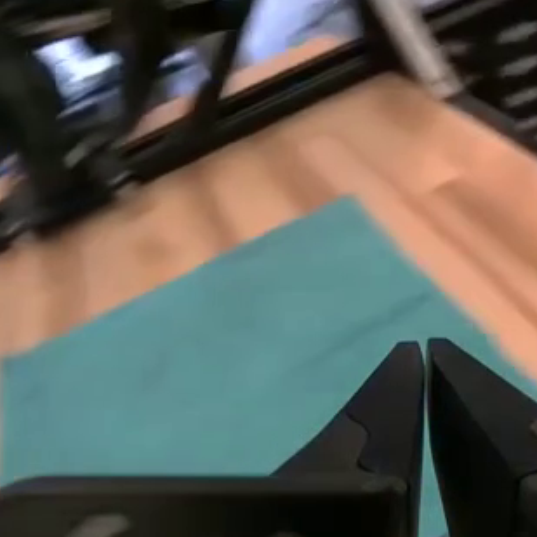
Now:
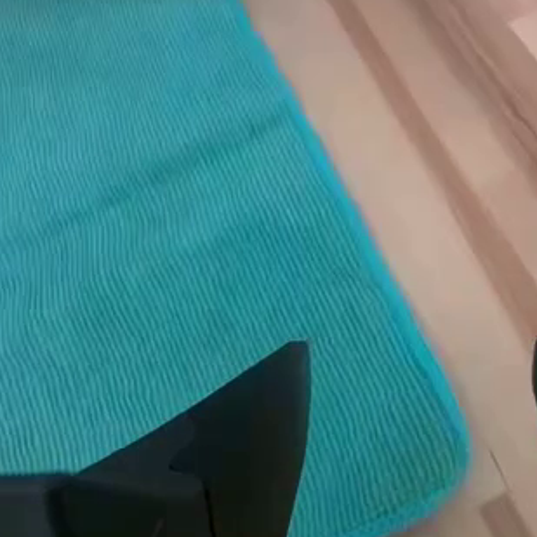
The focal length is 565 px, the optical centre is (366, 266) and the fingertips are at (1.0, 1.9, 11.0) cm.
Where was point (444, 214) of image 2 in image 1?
[531, 330]
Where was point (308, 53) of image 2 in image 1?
[434, 259]
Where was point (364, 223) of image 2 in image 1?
[491, 337]
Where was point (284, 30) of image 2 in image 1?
[418, 249]
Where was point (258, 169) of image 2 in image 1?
[427, 317]
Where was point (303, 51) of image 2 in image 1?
[431, 259]
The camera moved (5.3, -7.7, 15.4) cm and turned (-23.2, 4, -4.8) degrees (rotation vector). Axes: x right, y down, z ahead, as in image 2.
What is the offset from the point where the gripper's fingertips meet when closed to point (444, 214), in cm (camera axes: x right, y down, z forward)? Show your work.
Match in image 1: (531, 330)
Lens distortion: small
Corrected for the turn = (531, 330) rotated by (23.2, -4, 4.8) degrees = (497, 110)
Parallax in y = 110 - 214 = -104 px
Pixels from centre = 110 - 266 = -156 px
Depth = (focal length * move down - pixels from centre * move ahead) / parallax = (565 * (-7.7) - (-156) * 15.4) / (-104) = (-4350.5 - (-2402.4)) / (-104) = -1948.1 / (-104) = 18.7 cm
Right of the camera = (x - centre x) * depth / focal length = (444 - 366) * 18.7 / 565 = 2.6 cm
Down from the camera = (y - centre y) * depth / focal length = (214 - 266) * 18.7 / 565 = -1.7 cm
From the fingertips = (right, down, depth) - fingertips = (2.6, -1.7, 18.7) - (1.0, 1.9, 11.0) = (1.6, -3.6, 7.7) cm
Between the fingers? no
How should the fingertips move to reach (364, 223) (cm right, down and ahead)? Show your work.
Match in image 1: (491, 337)
Lens distortion: small
Corrected for the turn = (491, 337) rotated by (23.2, -4, 4.8) degrees = (456, 113)
Parallax in y = 113 - 223 = -110 px
Pixels from centre = 113 - 266 = -153 px
Depth = (focal length * move down - pixels from centre * move ahead) / parallax = (565 * (-7.7) - (-153) * 15.4) / (-110) = (-4350.5 - (-2356.2)) / (-110) = -1994.3 / (-110) = 18.1 cm
Right of the camera = (x - centre x) * depth / focal length = (364 - 366) * 18.1 / 565 = -0.1 cm
Down from the camera = (y - centre y) * depth / focal length = (223 - 266) * 18.1 / 565 = -1.4 cm
From the fingertips = (right, down, depth) - fingertips = (-0.1, -1.4, 18.1) - (1.0, 1.9, 11.0) = (-1.1, -3.3, 7.1) cm
Between the fingers? no
